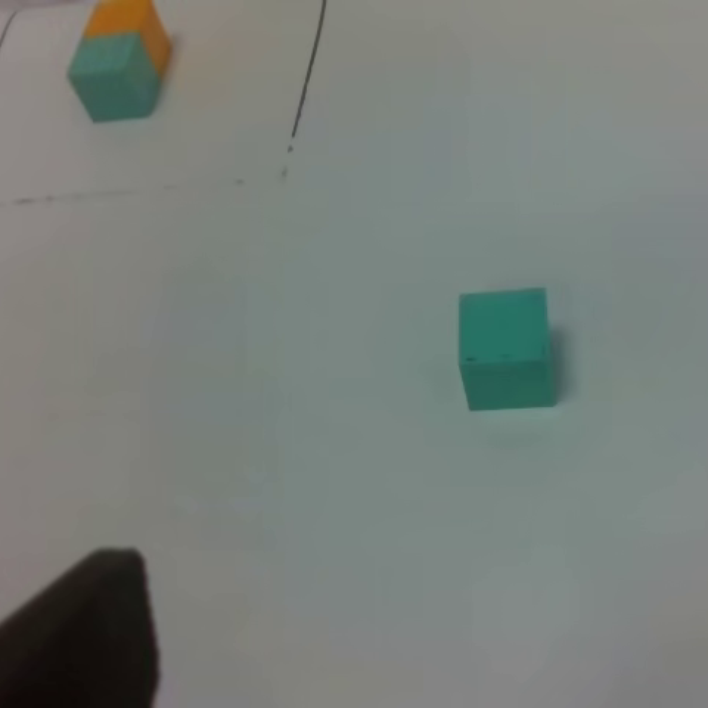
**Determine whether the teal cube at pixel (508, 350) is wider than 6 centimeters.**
no

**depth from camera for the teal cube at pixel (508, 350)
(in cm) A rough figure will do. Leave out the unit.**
39

